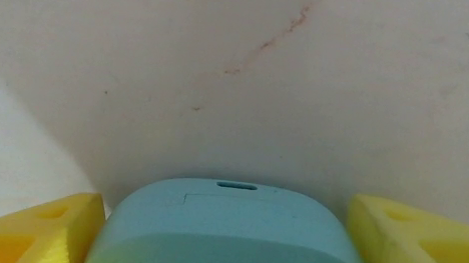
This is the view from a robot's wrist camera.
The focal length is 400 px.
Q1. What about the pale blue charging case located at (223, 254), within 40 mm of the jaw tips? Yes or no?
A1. Yes

